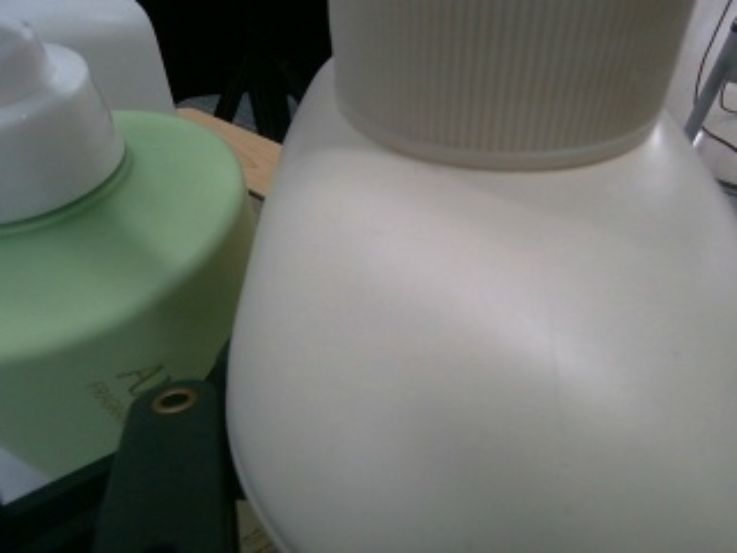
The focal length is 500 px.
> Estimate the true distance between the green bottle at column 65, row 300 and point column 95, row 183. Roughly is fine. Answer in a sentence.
The segment joining the green bottle at column 65, row 300 and point column 95, row 183 has a length of 25 millimeters.
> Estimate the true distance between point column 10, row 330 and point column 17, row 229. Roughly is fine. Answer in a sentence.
The segment joining point column 10, row 330 and point column 17, row 229 has a length of 21 millimeters.
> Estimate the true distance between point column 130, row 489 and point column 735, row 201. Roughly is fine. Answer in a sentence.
The segment joining point column 130, row 489 and point column 735, row 201 has a length of 1584 millimeters.
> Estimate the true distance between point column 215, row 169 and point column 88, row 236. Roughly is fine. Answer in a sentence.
The segment joining point column 215, row 169 and point column 88, row 236 has a length of 30 millimeters.
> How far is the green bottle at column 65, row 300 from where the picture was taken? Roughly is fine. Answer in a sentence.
The camera sees the green bottle at column 65, row 300 at a depth of 94 millimeters.
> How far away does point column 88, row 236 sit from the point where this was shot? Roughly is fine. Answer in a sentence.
The camera sees point column 88, row 236 at a depth of 102 millimeters.
